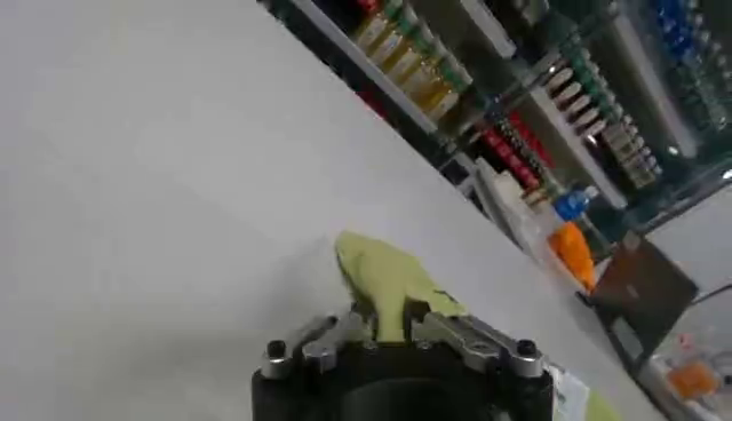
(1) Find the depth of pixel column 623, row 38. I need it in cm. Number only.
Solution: 130.9
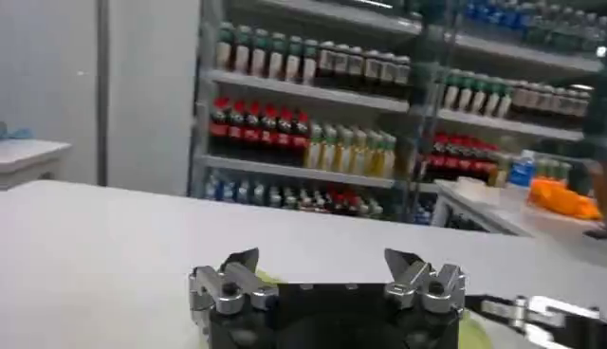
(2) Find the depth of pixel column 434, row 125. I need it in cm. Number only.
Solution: 133.1
